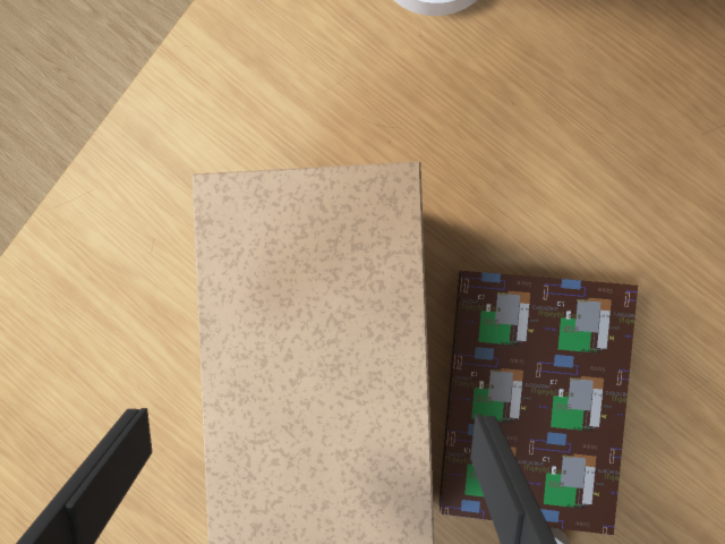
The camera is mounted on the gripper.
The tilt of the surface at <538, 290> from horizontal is 0°.
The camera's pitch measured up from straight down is 5°.
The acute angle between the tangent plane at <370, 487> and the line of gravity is 90°.
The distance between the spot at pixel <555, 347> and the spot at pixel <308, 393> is 203 millimetres.
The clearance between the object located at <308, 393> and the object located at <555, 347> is 12 millimetres.
